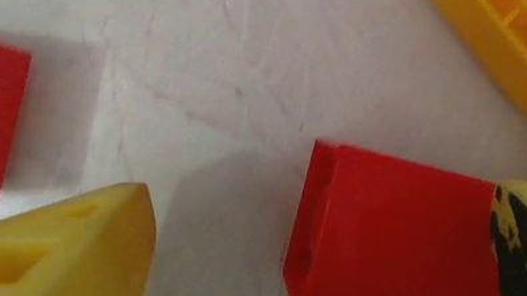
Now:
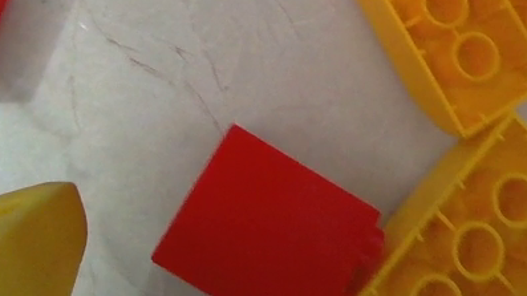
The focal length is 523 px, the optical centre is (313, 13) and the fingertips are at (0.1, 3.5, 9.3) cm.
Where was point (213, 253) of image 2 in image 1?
out of view
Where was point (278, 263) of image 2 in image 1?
out of view
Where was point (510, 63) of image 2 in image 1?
out of view
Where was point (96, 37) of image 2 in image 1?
[140, 93]
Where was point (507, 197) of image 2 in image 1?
out of view
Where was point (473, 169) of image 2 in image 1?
out of view
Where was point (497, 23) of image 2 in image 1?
out of view
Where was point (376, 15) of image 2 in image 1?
[463, 14]
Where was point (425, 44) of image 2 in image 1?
out of view
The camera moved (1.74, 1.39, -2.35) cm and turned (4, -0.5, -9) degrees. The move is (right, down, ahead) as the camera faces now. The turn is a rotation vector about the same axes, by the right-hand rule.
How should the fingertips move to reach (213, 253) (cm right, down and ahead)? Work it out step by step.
In image 1: out of view, so can't triangulate
Depth by eye ≈ 10.4 cm
Right of the camera = (x - centre x) × depth / focal length = (213 - 313) × 10.4 / 523 = -2.0 cm
Down from the camera = (y - centre y) × depth / focal length = (253 - 13) × 10.4 / 523 = 4.8 cm
From the fingertips = (right, down, depth) - fingertips = (-2.0, 4.8, 10.4) - (0.1, 3.5, 9.3) = (-2.1, 1.3, 1.1) cm
If I closed now, would that point be between the fingertips? maybe
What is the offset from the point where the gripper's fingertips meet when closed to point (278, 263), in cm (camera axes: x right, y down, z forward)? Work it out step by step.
In image 1: out of view, so can't triangulate
Depth by eye ≈ 10.6 cm
Right of the camera = (x - centre x) × depth / focal length = (278 - 313) × 10.6 / 523 = -0.7 cm
Down from the camera = (y - centre y) × depth / focal length = (263 - 13) × 10.6 / 523 = 5.1 cm
From the fingertips = (right, down, depth) - fingertips = (-0.7, 5.1, 10.6) - (0.1, 3.5, 9.3) = (-0.8, 1.6, 1.3) cm
If I closed now, would that point be between the fingertips? no
